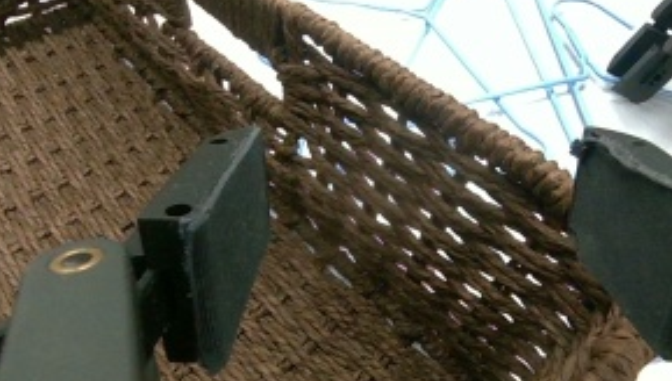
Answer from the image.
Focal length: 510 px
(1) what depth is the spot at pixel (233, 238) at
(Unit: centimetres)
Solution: 9.2 centimetres
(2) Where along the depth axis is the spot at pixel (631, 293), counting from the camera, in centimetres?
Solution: 8.6 centimetres
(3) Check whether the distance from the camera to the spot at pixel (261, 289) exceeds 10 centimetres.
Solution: Yes
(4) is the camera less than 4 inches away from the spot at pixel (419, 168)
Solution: No
